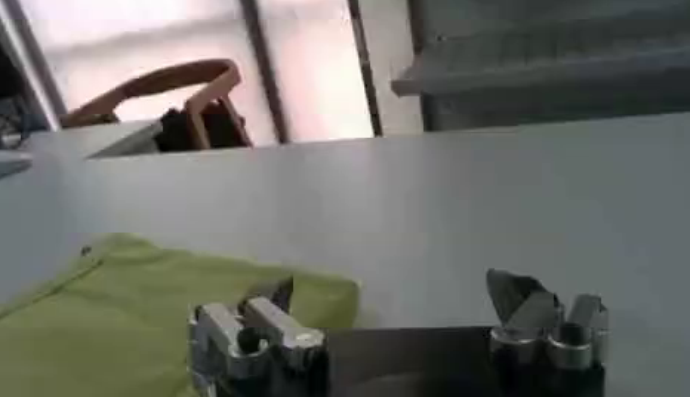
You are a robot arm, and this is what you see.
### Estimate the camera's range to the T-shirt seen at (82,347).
~34.7 cm

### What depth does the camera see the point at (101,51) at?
~219.4 cm

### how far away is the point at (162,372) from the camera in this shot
~30.4 cm

